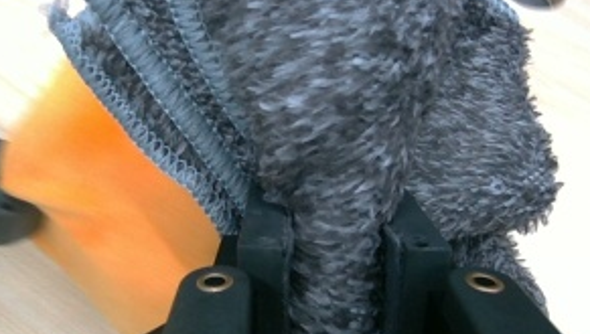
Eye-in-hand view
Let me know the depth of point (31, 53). Approx. 25.8 centimetres
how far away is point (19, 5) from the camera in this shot Approx. 27.6 centimetres
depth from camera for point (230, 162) Approx. 9.2 centimetres
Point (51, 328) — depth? Approx. 18.6 centimetres
